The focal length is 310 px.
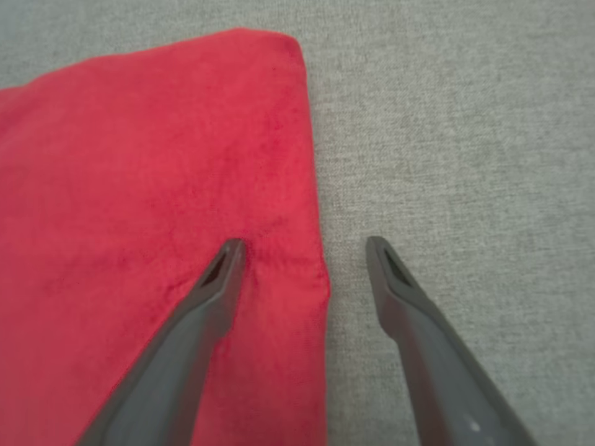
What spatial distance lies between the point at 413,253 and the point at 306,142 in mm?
53

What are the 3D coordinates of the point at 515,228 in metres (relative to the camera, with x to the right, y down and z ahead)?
(0.075, 0.002, 0.104)

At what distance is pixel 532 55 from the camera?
11.9 cm

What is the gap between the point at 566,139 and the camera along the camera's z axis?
109 mm

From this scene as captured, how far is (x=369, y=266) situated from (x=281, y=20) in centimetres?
11.5

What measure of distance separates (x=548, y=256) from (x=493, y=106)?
0.189 ft

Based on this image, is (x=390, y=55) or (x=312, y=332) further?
(x=390, y=55)

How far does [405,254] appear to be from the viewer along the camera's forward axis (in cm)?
10.6

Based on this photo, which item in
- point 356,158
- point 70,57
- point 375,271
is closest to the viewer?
point 375,271

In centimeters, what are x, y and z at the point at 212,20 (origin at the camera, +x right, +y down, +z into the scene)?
(-3.9, -9.5, 14.1)

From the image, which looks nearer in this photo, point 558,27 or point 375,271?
point 375,271

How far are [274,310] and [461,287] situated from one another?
6.3cm

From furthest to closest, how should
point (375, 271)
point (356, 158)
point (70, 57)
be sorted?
point (70, 57), point (356, 158), point (375, 271)

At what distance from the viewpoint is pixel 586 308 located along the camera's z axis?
0.097 m

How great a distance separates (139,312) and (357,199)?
0.086 meters

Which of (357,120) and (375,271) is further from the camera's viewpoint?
(357,120)

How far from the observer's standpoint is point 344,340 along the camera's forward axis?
0.338 feet

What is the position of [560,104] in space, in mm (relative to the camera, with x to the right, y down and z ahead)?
(99, -45, 113)

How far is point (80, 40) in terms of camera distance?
14.6 centimetres

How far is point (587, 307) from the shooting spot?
97mm

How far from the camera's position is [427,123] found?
116 millimetres

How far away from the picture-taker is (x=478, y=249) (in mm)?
104
